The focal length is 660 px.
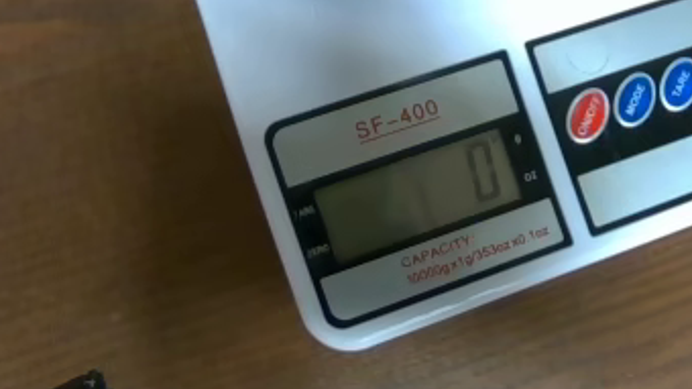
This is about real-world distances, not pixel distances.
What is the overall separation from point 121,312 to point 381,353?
0.232 ft

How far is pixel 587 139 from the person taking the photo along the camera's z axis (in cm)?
17.1

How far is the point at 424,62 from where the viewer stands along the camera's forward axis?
0.174 meters

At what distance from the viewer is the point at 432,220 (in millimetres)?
171

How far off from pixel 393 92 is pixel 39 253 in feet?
0.346

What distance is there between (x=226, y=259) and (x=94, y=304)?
36 mm

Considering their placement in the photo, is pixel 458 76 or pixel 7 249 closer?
pixel 458 76

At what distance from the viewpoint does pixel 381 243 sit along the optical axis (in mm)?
171

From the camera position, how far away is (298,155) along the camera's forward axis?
0.567 ft

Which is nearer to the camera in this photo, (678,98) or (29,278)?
(678,98)

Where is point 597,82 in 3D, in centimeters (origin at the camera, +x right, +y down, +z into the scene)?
(6.8, -3.0, 17.2)

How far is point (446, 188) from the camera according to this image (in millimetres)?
171

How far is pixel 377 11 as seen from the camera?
6.90 inches

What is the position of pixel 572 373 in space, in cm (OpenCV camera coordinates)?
(6.4, 5.0, 17.8)

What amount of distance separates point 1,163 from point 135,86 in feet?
0.136

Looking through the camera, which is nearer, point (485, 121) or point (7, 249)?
point (485, 121)

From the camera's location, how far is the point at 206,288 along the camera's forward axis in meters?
0.188

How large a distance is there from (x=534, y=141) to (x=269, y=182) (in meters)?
0.070

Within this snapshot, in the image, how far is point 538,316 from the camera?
18.1 cm

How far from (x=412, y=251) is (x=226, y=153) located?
61mm

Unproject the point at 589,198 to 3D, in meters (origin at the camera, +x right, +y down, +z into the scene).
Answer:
(0.065, 0.001, 0.171)
